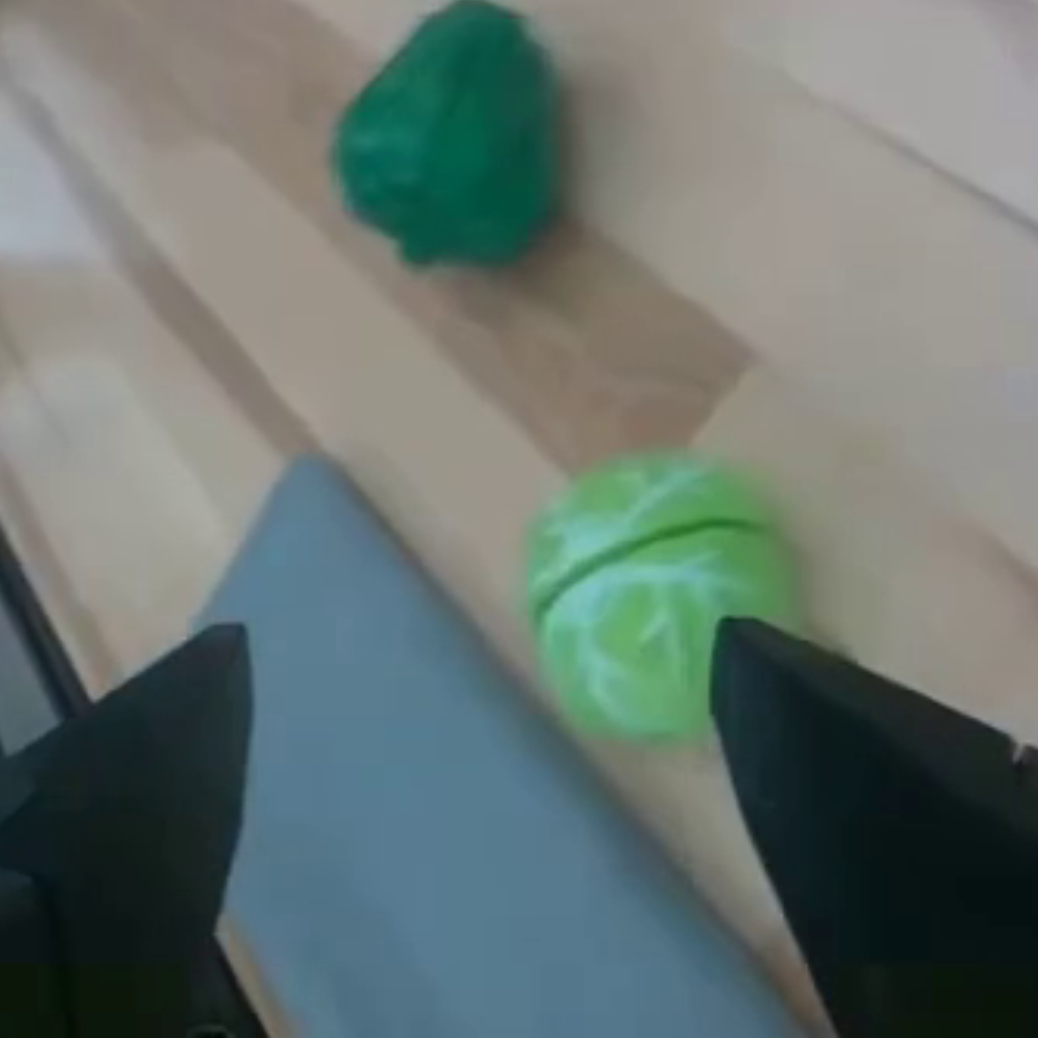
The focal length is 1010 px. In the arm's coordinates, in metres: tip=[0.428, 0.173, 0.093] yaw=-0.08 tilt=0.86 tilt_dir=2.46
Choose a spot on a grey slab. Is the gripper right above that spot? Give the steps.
Grey slab: pixel (449, 790)
Where the gripper would land: (841, 621)
Gap right in the image ≈ -0.083 m
Gap up in the image ≈ -0.040 m
Image right, in the arm's axes = (cos(yaw), sin(yaw)) = (cos(-0.08), sin(-0.08)) = (0.997, -0.080)
Image up, in the arm's axes = (-sin(yaw), cos(yaw)) = (0.080, 0.997)
Move = gap right × image right + gap up × image up = -0.083 × (0.997, -0.080) + (-0.040) × (0.080, 0.997) = (-0.086, -0.033) m
New position = tip + move = (0.428, 0.173) + (-0.086, -0.033) = (0.342, 0.140) m
Distance to move = √((-0.086)² + (-0.033)²) = 0.092 m
Lined up (within 0.02 m)? 0.092 ≥ 0.02, so no
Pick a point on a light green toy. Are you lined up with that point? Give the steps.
Light green toy: pixel (654, 592)
Where the gripper would land: (841, 621)
Gap right in the image ≈ -0.015 m
Gap up in the image ≈ 0.006 m
Image right, in the arm's axes = (cos(yaw), sin(yaw)) = (cos(-0.08), sin(-0.08)) = (0.997, -0.080)
Image up, in the arm's axes = (-sin(yaw), cos(yaw)) = (0.080, 0.997)
Move = gap right × image right + gap up × image up = -0.015 × (0.997, -0.080) + 0.006 × (0.080, 0.997) = (-0.014, 0.007) m
New position = tip + move = (0.428, 0.173) + (-0.014, 0.007) = (0.414, 0.180) m
Distance to move = √((-0.014)² + 0.007²) = 0.016 m
Lined up (within 0.02 m)? 0.016 < 0.02, so yes
